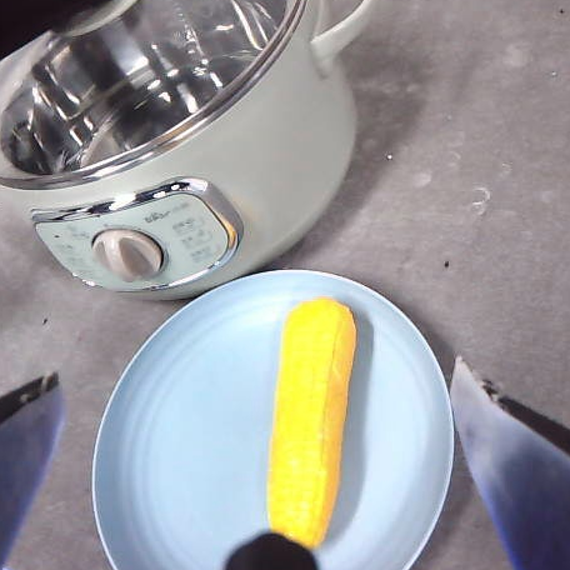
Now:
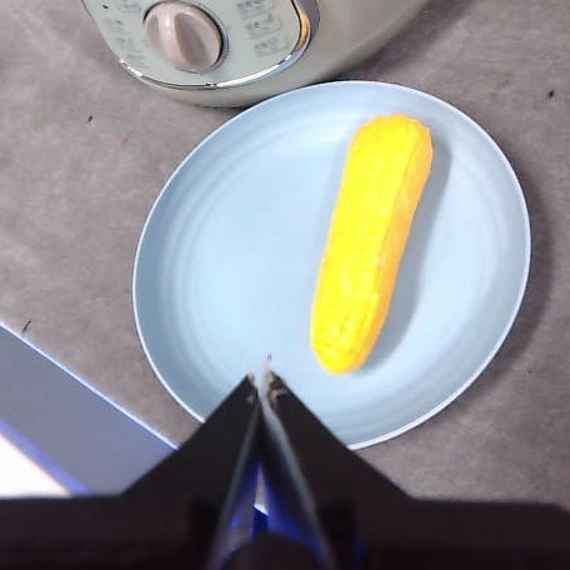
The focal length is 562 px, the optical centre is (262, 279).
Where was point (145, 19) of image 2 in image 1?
[93, 244]
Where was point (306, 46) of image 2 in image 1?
[236, 249]
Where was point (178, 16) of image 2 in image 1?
[121, 240]
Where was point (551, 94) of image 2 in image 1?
[447, 264]
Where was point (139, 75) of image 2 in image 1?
[91, 284]
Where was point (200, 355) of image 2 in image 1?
[165, 552]
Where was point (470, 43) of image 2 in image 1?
[373, 227]
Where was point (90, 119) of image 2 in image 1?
[45, 321]
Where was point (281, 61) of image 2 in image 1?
[215, 262]
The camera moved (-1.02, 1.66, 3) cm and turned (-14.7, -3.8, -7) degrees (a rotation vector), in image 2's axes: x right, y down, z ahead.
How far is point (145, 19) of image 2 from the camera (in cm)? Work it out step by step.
Match in image 1: (93, 244)
Lens distortion: small
With the camera's turn undone = (93, 244) rotated by (14.7, 3.8, 7) degrees = (140, 76)
Shift in y = 76 - 19 = 57 px
Pixels from centre = 76 - 279 = -203 px
Depth = (focal length * move down - pixels from centre * move ahead) / shift = (562 * 1.66 - (-203) * 3) / 57 = (932.92 - (-609)) / 57 = 1541.92 / 57 = 27.1 cm
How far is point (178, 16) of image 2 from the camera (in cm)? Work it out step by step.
Match in image 1: (121, 240)
Lens distortion: small
With the camera's turn undone = (121, 240) rotated by (14.7, 3.8, 7) degrees = (168, 75)
Shift in y = 75 - 16 = 59 px
Pixels from centre = 75 - 279 = -204 px
Depth = (focal length * move down - pixels from centre * move ahead) / shift = (562 * 1.66 - (-204) * 3) / 59 = (932.92 - (-612)) / 59 = 1544.92 / 59 = 26.2 cm
